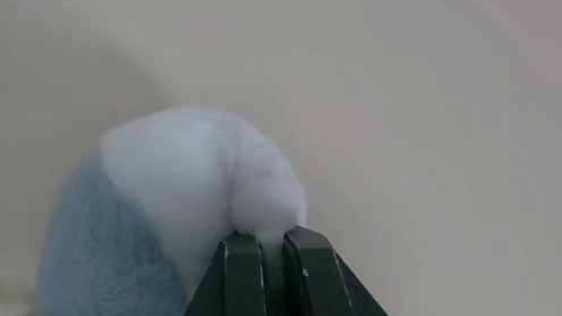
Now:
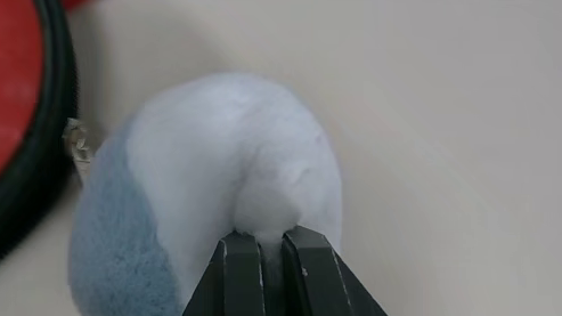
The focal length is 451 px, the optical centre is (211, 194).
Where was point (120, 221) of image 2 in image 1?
moved
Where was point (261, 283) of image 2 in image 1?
on the gripper
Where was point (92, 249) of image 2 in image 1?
moved
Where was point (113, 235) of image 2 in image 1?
moved
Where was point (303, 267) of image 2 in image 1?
on the gripper
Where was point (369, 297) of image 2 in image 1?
on the gripper
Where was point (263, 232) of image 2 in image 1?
moved
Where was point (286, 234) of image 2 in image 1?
on the gripper
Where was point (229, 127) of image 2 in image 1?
moved
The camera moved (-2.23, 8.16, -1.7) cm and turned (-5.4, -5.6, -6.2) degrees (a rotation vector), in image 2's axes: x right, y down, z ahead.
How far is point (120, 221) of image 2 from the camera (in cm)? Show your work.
Match in image 1: it moved, so can't triangulate
Depth ~ 9.7 cm
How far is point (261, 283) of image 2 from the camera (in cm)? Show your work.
Match in image 1: it moves with the camera, so can't triangulate
Depth ~ 7.4 cm
